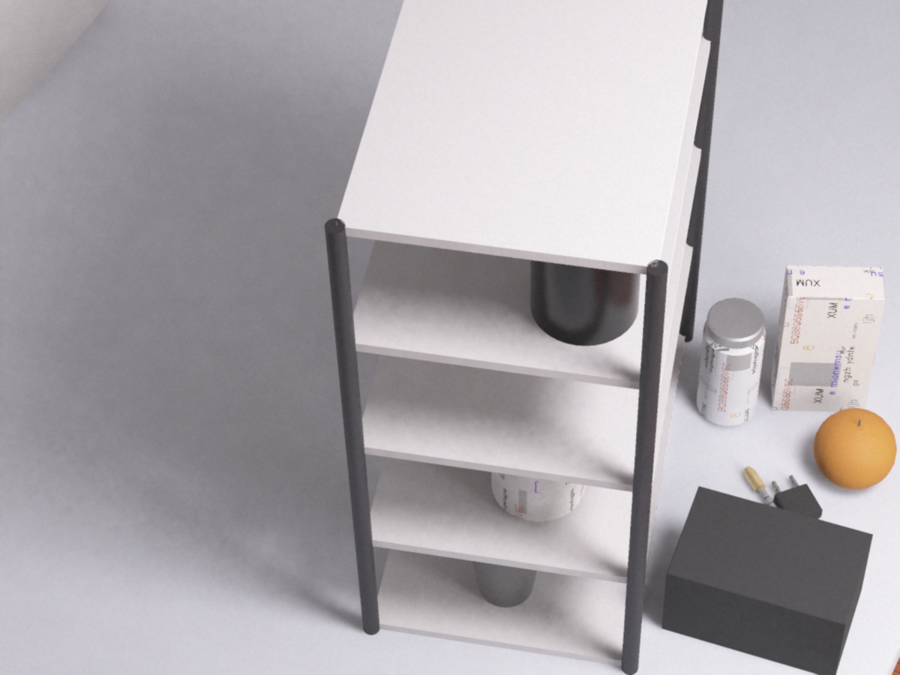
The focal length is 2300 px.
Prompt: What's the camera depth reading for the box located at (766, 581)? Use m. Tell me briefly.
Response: Roughly 2.08 m from the viewpoint.

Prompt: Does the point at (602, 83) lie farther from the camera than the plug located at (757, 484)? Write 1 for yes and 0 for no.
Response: 0

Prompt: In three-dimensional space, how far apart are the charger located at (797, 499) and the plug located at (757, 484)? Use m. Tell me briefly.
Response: roughly 0.04 m

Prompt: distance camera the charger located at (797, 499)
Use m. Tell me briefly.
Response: 2.23 m.

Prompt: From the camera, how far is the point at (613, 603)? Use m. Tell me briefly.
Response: Estimated at 2.17 m.

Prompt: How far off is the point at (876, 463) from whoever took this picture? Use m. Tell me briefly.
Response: It's roughly 2.21 m from the lens.

